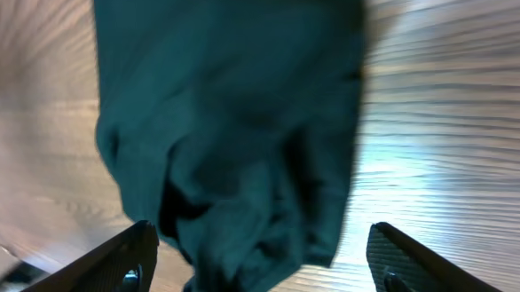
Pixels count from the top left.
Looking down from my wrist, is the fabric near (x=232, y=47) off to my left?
yes
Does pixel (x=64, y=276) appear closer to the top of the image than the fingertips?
no
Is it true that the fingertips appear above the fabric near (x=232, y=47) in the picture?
no
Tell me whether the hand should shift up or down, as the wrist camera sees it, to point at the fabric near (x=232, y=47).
up
